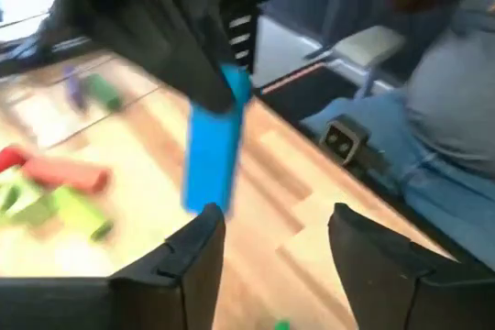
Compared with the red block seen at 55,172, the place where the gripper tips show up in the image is lower.
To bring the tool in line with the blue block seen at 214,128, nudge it left.
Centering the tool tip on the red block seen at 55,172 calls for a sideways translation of 8.9 in to the left.
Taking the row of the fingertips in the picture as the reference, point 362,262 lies below it.
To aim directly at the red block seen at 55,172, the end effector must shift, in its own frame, down.
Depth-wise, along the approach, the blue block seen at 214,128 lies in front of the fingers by 1.7 in.
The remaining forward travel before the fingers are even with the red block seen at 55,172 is 8.3 in.
